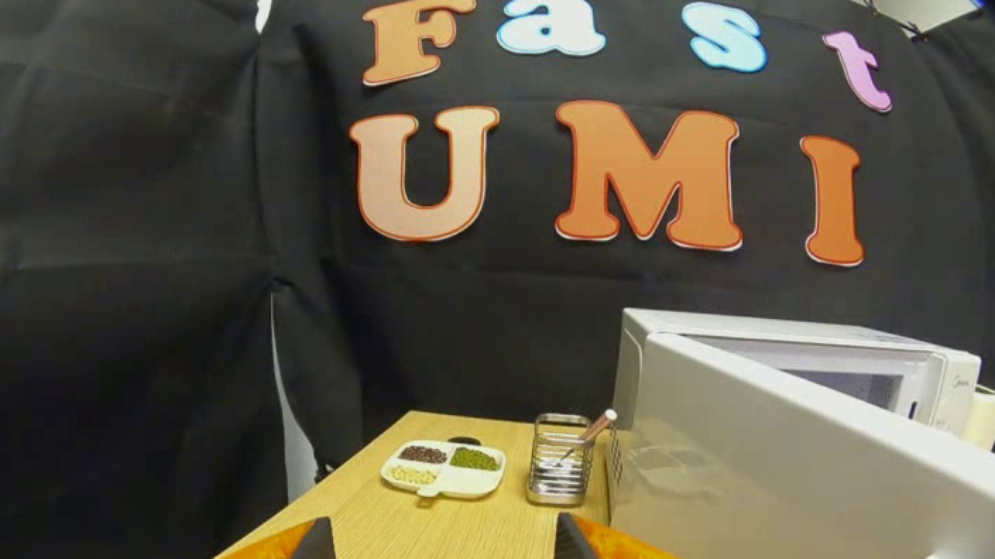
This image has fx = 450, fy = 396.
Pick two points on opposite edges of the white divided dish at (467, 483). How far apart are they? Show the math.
Physical span ≈ 16.5 cm
Edges: (381, 467), (504, 471)
Span in the image = √((504 - 381)² + (471 - 467)²) = 123 px
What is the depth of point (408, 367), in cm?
94.7
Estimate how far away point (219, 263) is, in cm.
84.6
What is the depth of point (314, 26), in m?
0.875
